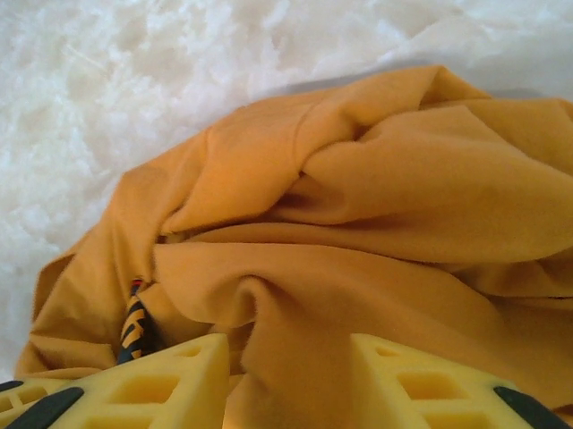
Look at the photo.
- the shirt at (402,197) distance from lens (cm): 14.2
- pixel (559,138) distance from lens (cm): 15.3
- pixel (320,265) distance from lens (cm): 14.5
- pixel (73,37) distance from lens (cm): 36.9
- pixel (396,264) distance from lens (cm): 15.1
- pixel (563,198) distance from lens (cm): 12.7
